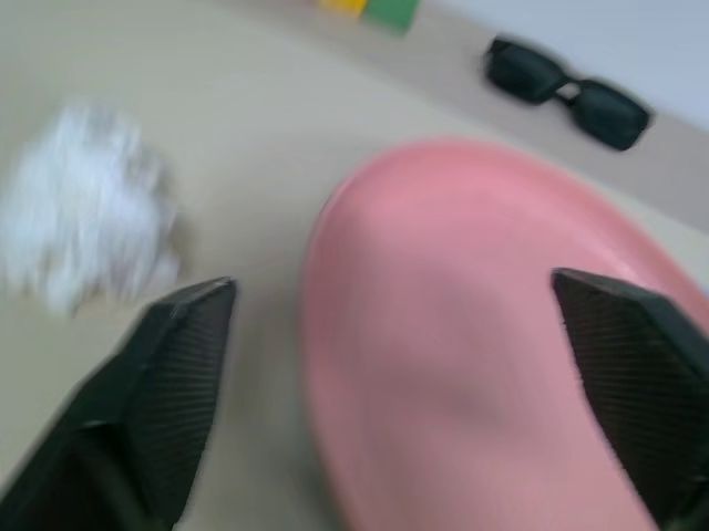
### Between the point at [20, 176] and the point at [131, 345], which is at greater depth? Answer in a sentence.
Of the point at [20, 176] and the point at [131, 345], the one with the larger depth is the point at [20, 176].

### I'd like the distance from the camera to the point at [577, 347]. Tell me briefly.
The point at [577, 347] is at a depth of 3.6 inches.

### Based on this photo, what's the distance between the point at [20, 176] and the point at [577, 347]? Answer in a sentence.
The 3D distance between the point at [20, 176] and the point at [577, 347] comes to 6.6 inches.

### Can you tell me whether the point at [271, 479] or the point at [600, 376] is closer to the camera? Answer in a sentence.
Weighing the point at [271, 479] against the point at [600, 376] for camera distance, the nearer is the point at [600, 376].

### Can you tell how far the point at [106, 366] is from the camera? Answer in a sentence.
Seen from the camera, the point at [106, 366] lies at a depth of 2.5 inches.

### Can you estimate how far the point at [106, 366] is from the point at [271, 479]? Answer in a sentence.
The point at [271, 479] and the point at [106, 366] sit about 2.3 inches from each other.

